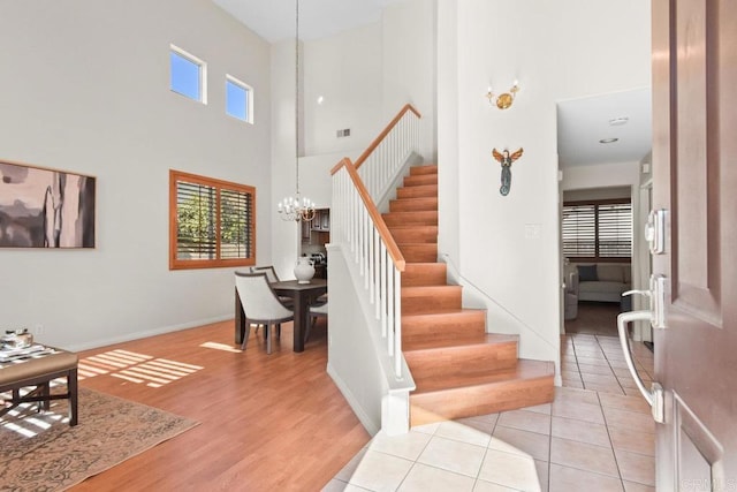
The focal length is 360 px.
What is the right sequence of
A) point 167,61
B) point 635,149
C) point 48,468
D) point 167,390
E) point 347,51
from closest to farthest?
1. point 48,468
2. point 167,390
3. point 635,149
4. point 167,61
5. point 347,51

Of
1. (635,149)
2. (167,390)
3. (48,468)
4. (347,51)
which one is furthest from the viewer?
(347,51)

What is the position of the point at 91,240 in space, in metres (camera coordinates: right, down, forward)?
(-3.60, -0.07, 4.75)

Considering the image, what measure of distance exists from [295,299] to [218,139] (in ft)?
12.7

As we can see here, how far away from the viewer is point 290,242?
7711mm

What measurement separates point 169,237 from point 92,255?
113 centimetres

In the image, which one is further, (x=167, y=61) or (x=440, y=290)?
(x=167, y=61)

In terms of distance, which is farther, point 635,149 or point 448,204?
point 635,149

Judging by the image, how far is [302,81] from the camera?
8094mm

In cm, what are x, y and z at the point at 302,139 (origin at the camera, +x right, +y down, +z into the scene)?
(-145, -233, 801)

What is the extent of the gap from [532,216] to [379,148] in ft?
8.36

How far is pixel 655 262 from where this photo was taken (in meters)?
0.85

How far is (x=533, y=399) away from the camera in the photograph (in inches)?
110

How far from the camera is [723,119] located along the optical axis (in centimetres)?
55

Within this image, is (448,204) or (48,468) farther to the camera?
(448,204)

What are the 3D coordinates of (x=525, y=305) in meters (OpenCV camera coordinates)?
(1.47, 0.56, 3.42)

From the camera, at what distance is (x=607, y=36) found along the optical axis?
3096 millimetres

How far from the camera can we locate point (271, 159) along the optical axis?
7.89 metres

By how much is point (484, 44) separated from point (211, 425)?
4062 mm

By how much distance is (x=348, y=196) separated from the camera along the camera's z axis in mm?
3377

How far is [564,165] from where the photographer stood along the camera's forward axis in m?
5.70

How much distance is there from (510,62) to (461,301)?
232cm

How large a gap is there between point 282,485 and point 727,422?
2.03 m
